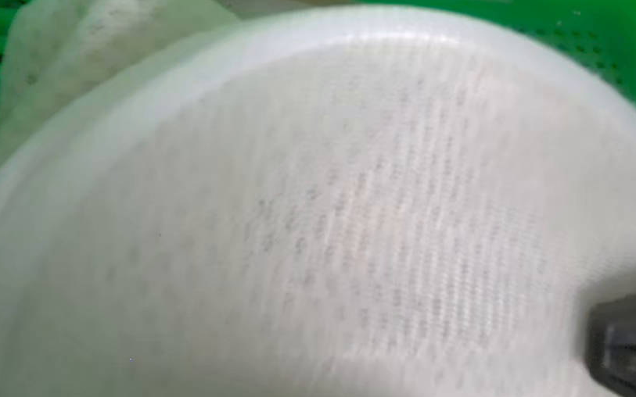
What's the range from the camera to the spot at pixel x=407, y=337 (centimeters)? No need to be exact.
about 11 centimeters
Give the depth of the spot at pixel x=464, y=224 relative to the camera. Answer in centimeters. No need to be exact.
about 11 centimeters
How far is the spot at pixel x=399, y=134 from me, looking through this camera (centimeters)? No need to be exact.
about 10 centimeters
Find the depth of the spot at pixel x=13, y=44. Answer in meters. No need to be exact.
about 0.12 meters
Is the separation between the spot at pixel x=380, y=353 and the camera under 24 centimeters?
yes
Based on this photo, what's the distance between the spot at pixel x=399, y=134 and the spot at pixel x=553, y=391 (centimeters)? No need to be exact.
about 7 centimeters
